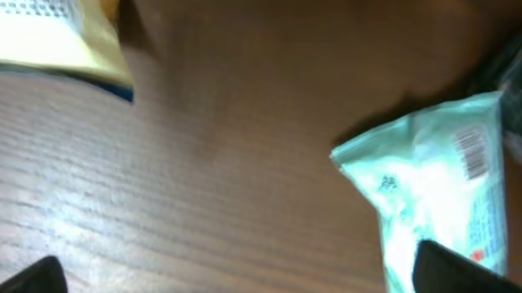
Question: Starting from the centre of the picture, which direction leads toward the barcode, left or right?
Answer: Right

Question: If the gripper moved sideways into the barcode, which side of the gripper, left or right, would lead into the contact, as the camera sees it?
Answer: Right

